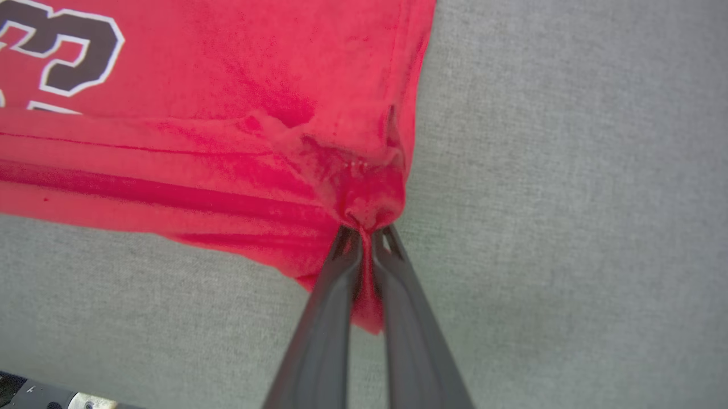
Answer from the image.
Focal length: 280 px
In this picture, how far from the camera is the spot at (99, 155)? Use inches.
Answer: 5.0 inches.
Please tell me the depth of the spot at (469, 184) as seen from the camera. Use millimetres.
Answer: 135 millimetres.
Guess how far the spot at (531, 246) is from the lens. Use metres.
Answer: 0.138 metres.
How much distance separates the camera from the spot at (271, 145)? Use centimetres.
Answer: 12.4 centimetres.
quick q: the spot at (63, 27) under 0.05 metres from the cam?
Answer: No.
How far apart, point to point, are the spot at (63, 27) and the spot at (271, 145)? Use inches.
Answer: 4.9 inches.
